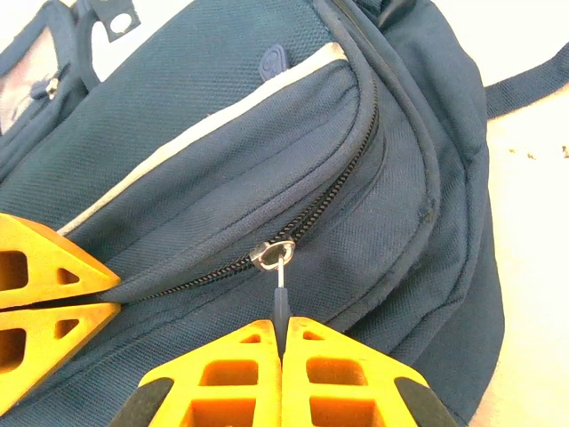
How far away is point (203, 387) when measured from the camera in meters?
0.06

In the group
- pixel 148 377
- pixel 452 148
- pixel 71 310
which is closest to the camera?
pixel 148 377

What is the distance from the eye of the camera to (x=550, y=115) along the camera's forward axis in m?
0.19

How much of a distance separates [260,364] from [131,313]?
7.7 centimetres

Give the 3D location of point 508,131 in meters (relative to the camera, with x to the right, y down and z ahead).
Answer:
(0.128, -0.047, 0.198)

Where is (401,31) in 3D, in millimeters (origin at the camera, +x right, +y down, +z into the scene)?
(62, -98, 186)

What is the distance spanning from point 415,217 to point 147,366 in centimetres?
11.1

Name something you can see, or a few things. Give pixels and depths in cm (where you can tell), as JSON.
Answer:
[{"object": "side pocket", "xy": [351, 173]}, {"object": "silver slider", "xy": [273, 253], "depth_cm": 11.3}]

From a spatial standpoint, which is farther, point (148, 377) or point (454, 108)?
point (454, 108)

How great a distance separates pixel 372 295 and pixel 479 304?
0.06 m

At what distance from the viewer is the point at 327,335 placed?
8.1cm

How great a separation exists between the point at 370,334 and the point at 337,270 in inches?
1.22

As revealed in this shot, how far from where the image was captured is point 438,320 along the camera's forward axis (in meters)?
0.14

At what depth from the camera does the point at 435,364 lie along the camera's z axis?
0.465ft

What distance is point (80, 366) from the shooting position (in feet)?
0.42

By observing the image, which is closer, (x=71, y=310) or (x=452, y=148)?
(x=71, y=310)

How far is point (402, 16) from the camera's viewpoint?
19.1cm

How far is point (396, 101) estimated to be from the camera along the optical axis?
0.468 feet
